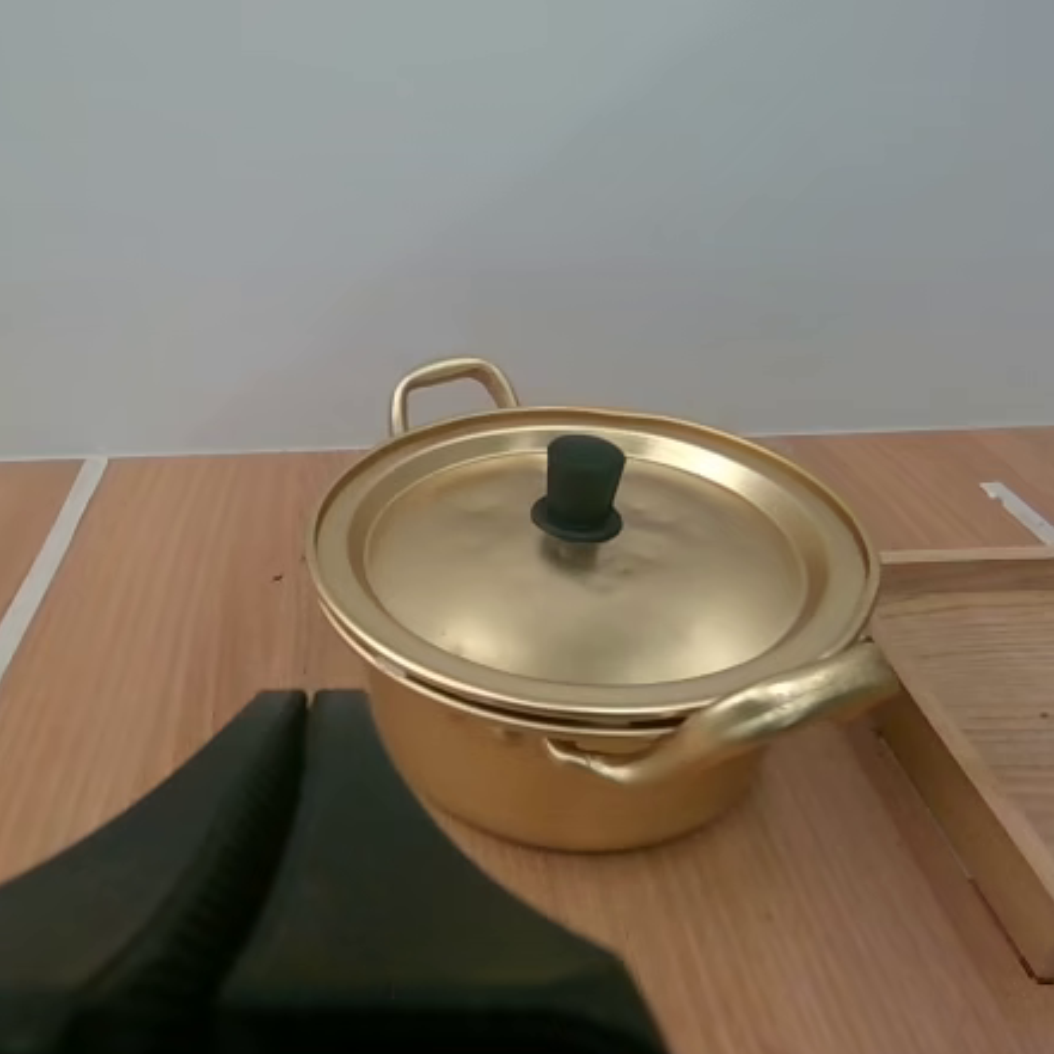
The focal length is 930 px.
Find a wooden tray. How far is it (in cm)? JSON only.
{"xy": [1024, 651], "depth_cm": 32.9}
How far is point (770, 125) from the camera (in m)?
0.42
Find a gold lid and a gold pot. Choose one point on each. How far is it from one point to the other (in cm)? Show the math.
Gold lid: pixel (737, 579), depth ≈ 26.4 cm
Gold pot: pixel (593, 603), depth ≈ 25.3 cm
Offset in the image plane ≈ 4.3 cm
Depth offset = 26.4 - 25.3 = 1.1 cm
Distance = √(offset in the image plane² + depth offset²) = √(4.3² + 1.1²) = 4.4 cm
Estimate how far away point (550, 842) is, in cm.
26.5
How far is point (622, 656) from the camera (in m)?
0.24
